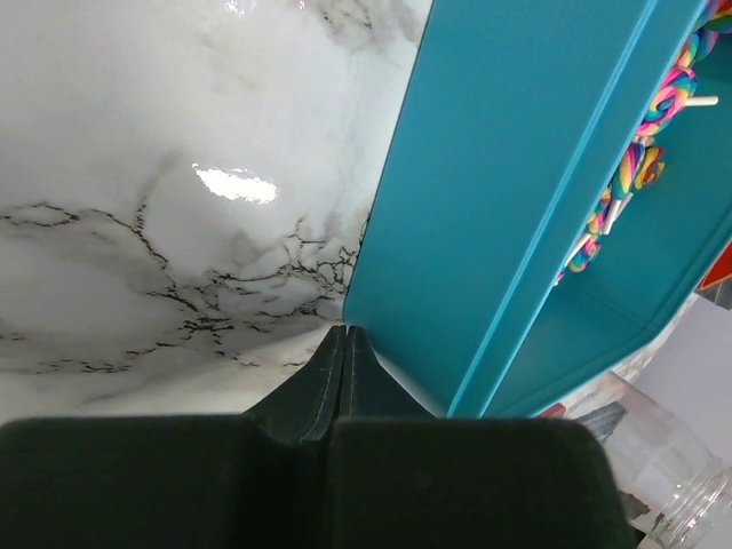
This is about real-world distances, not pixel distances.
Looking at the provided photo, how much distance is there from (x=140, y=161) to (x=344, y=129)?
0.05m

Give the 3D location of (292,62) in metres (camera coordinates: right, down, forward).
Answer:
(-0.017, -0.048, 0.098)

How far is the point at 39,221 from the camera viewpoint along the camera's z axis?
85mm

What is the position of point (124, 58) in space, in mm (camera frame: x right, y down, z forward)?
(-44, -39, 79)

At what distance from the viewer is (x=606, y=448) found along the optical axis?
0.27m

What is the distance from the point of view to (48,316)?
0.10 metres

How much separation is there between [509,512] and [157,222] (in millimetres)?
94

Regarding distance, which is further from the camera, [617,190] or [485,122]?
[617,190]

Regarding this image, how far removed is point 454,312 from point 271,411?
0.06 meters

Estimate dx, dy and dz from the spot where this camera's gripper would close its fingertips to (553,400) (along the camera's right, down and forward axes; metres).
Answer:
(0.081, 0.031, 0.032)

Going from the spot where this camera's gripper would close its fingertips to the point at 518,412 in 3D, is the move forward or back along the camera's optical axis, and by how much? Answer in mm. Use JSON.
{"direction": "forward", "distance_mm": 24}

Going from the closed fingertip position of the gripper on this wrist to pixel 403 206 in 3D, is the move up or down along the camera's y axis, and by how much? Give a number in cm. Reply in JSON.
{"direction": "up", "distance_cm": 4.0}

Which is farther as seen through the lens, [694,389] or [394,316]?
[694,389]

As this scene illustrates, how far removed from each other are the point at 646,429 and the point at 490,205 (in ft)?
0.77

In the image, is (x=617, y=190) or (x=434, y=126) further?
(x=617, y=190)

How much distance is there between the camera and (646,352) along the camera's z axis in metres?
0.66

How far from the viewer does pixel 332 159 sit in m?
0.12

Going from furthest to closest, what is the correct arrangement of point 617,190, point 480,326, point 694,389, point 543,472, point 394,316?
point 694,389
point 617,190
point 394,316
point 480,326
point 543,472

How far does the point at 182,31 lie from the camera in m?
0.08

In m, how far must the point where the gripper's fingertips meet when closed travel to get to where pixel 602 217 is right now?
0.15

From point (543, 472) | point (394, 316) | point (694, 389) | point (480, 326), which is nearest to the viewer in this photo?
point (543, 472)

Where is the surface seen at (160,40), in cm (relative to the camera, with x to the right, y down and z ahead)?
(-3.8, -4.4, 8.1)

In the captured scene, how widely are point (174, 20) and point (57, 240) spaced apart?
48mm

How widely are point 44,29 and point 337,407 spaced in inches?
3.13

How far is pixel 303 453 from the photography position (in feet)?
0.16

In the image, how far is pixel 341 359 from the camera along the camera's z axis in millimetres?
112

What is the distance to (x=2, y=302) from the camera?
0.290 feet
